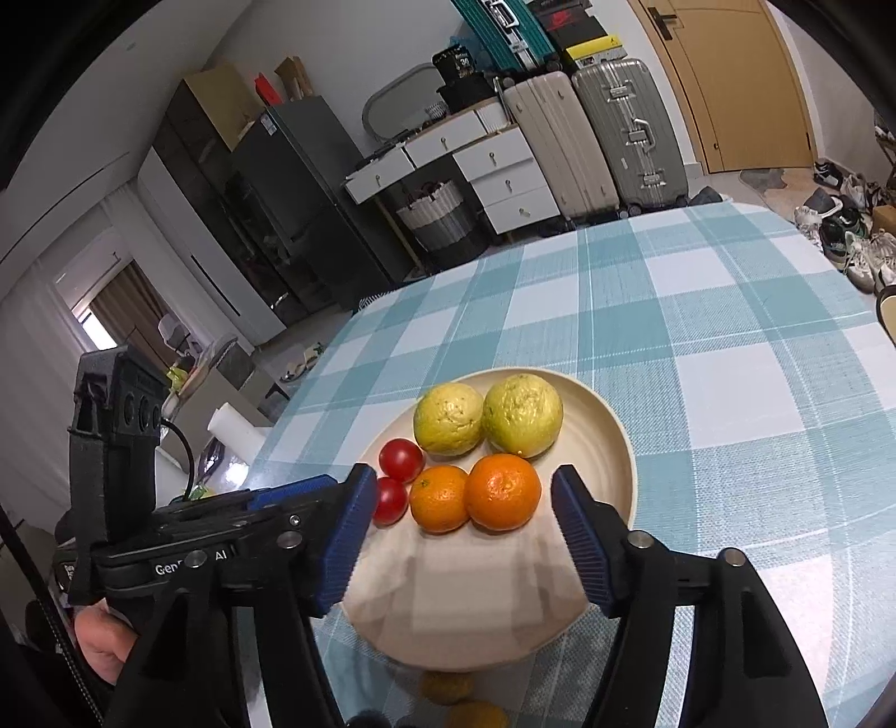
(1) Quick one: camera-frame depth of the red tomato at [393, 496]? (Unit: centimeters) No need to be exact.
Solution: 21 centimeters
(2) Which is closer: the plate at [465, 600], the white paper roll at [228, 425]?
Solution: The plate
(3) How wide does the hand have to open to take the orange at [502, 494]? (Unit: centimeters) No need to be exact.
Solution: 4 centimeters
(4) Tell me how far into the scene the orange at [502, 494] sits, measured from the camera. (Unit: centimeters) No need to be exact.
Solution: 16 centimeters
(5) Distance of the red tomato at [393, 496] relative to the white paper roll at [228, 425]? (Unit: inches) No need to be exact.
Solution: 21 inches
